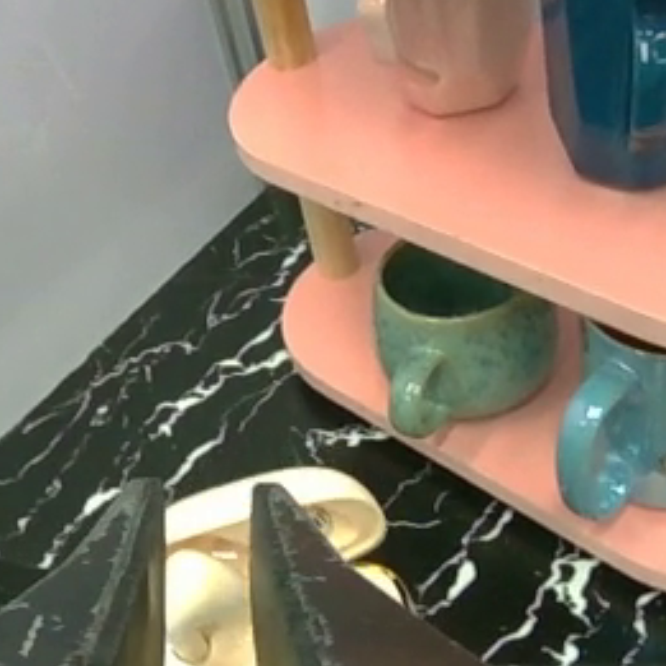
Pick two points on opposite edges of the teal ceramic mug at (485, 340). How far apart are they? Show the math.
Actual span ≈ 9.8 cm
Edges: (376, 340), (555, 340)
Span in the image = 555 − 376 = 179 px
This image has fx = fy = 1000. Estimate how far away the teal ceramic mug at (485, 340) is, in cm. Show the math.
Distance = focal length × actual span / span in the image = 1000 × 9.8 / 179 = 54.7 cm
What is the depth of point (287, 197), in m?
0.854
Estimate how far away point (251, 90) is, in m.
0.600
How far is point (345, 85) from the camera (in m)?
0.576
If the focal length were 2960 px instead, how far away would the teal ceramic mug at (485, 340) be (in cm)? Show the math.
Distance = focal length × actual span / span in the image = 2960 × 9.8 / 179 = 162.1 cm
